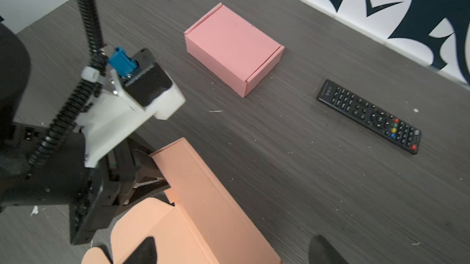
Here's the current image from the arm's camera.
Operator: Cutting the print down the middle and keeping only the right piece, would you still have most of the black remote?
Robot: yes
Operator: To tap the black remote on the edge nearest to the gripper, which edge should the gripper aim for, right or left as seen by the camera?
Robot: left
